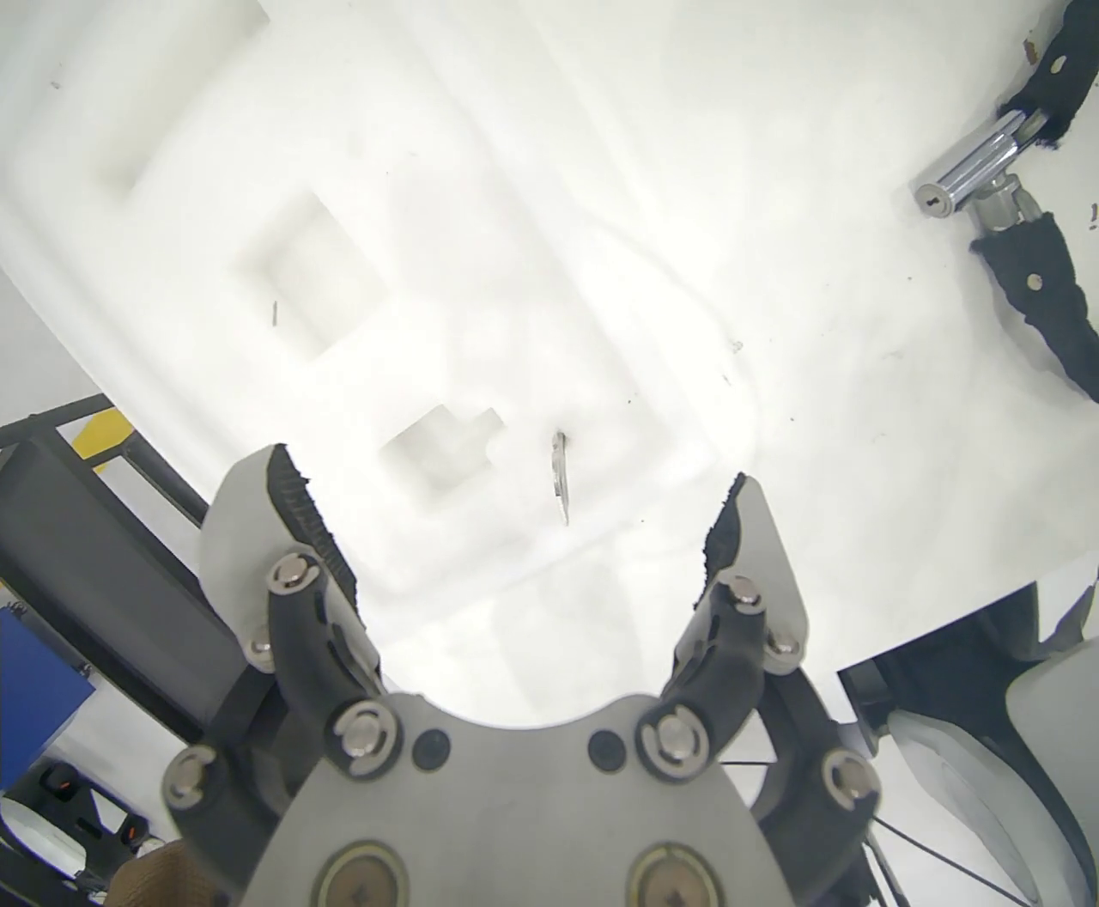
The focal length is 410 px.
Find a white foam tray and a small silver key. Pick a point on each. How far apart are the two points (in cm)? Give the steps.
White foam tray: pixel (216, 153), depth ≈ 13.6 cm
Small silver key: pixel (560, 475), depth ≈ 17.0 cm
Gap in the image plane ≈ 17.0 cm
Depth gap = 17.0 − 13.6 = 3.4 cm
Straight-line distance = √(gap in the image plane² + depth gap²) = √(17.0² + 3.4²) = 17.3 cm
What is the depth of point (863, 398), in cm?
19.7
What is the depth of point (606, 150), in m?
0.163
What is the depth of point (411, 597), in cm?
20.1
